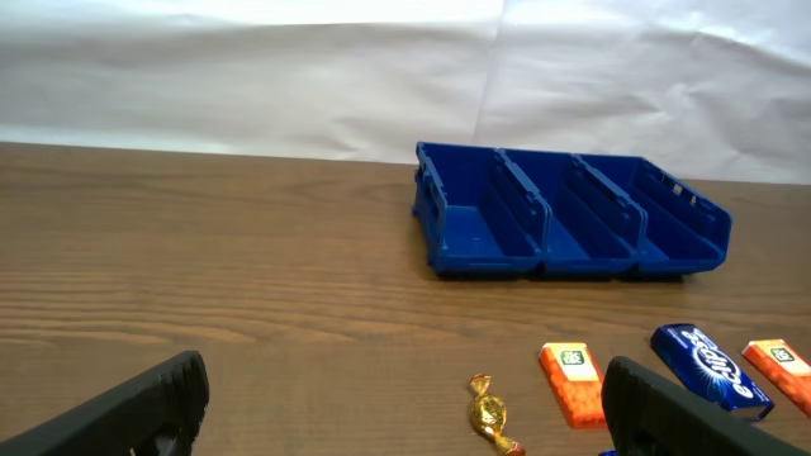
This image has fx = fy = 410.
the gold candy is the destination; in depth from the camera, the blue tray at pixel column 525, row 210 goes closer
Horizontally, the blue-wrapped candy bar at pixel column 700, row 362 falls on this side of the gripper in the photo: right
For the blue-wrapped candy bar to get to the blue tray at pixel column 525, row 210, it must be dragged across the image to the left.
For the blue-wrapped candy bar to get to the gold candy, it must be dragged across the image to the left.
